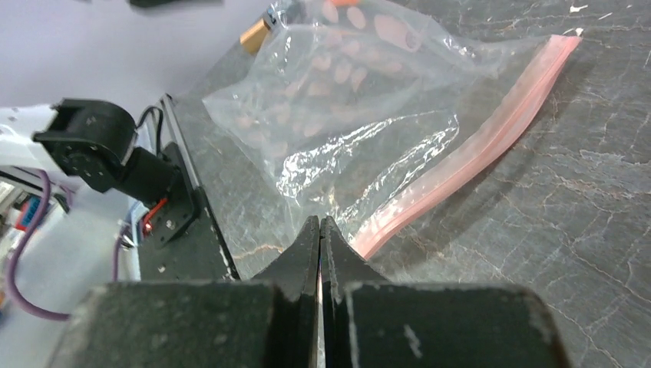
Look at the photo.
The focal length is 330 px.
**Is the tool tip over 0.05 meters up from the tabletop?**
yes

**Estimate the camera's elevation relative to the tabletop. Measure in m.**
0.213 meters

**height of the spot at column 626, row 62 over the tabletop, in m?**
0.000 meters

